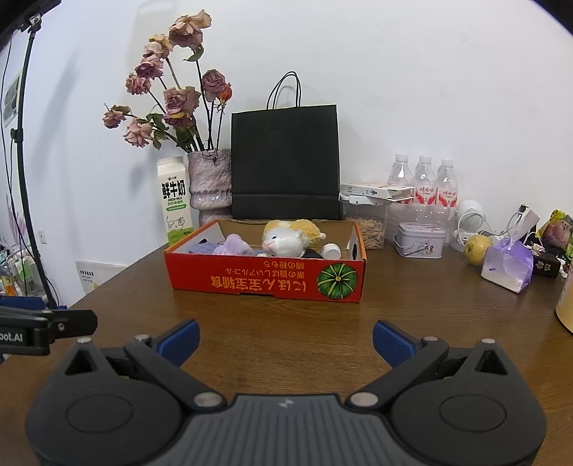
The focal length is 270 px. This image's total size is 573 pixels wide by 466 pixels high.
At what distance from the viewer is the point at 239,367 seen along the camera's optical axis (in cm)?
27.4

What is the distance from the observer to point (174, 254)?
1.346 feet

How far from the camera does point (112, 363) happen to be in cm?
7.1

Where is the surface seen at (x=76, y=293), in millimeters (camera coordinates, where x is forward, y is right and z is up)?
(1139, -1174, -192)

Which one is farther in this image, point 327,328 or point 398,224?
point 398,224

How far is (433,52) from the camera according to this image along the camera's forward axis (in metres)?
0.452

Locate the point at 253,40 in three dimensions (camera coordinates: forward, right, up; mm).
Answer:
(543, -90, 598)

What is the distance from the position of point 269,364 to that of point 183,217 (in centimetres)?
47.7

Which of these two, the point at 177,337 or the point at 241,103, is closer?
the point at 177,337

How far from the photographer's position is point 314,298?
0.396 m

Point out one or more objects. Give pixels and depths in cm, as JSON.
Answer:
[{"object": "milk carton", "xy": [173, 202], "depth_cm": 60.5}, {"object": "table", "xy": [286, 341], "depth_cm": 31.5}, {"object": "black paper bag", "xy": [285, 160], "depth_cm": 55.7}]

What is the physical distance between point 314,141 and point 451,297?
1.320 ft

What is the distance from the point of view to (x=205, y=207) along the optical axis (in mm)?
620

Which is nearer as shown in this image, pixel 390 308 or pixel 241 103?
pixel 390 308

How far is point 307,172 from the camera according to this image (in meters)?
0.552

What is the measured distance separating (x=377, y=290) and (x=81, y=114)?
123.1cm

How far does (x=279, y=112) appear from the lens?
52.2 cm

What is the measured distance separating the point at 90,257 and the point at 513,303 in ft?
4.784
